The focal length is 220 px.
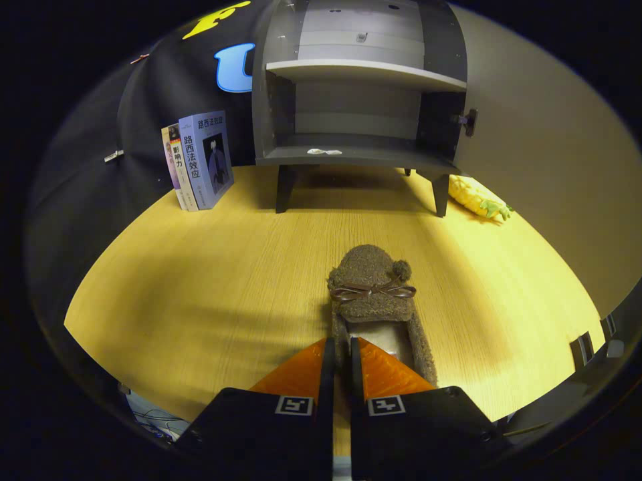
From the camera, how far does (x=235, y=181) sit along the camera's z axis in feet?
1.744

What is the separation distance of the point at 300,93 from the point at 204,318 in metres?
0.574

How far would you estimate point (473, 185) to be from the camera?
0.367 m

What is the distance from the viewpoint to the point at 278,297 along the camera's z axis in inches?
9.51

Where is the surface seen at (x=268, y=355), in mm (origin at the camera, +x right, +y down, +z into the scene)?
(-55, 126, 182)

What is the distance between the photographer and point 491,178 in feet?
0.691

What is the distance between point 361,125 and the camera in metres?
0.491

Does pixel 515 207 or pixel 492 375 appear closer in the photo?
pixel 492 375

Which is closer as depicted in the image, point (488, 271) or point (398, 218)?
point (488, 271)

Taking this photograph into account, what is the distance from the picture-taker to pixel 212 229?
14.02 inches

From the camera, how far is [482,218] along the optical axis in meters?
0.393

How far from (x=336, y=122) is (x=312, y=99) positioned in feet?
0.322

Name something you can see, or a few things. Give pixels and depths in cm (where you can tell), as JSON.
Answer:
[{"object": "wooden table", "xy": [214, 280], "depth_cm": 25.9}, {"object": "yellow plush toy", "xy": [478, 198], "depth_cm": 35.7}, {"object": "dark knob", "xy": [468, 121], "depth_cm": 22.5}, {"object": "grey shoe cabinet", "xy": [354, 87], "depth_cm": 41.3}, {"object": "brown fuzzy slipper", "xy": [374, 294]}, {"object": "small white scrap", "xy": [319, 151], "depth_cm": 32.5}]

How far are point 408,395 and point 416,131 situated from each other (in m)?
0.632

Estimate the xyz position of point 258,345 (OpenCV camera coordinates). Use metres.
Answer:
(-0.066, 0.119, 0.190)

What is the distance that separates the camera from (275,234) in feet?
1.116

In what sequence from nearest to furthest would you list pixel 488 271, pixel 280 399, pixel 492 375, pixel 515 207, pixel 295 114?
pixel 280 399 < pixel 492 375 < pixel 515 207 < pixel 488 271 < pixel 295 114

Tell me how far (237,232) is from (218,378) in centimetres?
25.8
